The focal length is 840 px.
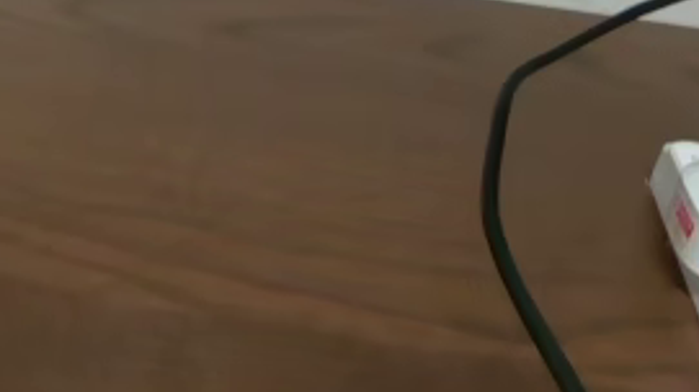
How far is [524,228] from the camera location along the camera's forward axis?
396 mm

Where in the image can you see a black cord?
[517,292]

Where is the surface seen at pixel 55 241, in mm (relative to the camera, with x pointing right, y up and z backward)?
(-124, -19, -349)

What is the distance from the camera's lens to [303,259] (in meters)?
0.36

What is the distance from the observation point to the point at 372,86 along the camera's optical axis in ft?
1.58

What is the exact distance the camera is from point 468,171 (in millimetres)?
425

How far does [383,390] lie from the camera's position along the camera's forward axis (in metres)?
0.31

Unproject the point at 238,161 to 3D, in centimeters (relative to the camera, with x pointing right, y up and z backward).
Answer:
(-5.5, 1.8, -40.9)

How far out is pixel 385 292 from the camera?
35.1 cm

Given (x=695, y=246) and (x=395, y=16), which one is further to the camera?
(x=395, y=16)

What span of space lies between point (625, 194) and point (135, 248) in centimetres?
24.0

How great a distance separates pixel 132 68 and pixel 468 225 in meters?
0.21

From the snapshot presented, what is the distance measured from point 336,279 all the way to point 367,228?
3.9cm

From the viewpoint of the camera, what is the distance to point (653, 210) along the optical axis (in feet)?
1.38

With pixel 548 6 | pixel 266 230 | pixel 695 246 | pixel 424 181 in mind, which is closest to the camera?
pixel 695 246

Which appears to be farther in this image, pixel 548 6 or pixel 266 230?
pixel 548 6

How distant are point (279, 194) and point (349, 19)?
0.20 meters

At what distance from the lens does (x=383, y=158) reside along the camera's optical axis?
0.43 meters
